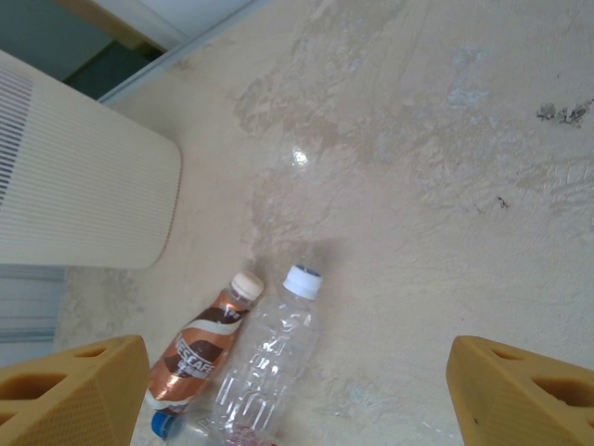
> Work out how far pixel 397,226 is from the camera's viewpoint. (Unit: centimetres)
31.7 cm
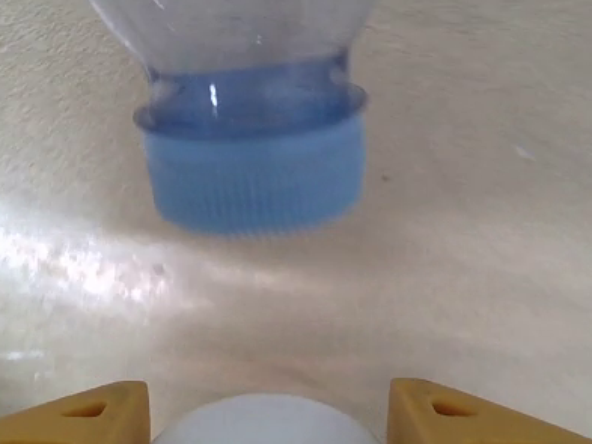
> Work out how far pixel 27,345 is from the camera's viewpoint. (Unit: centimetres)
12.8 cm
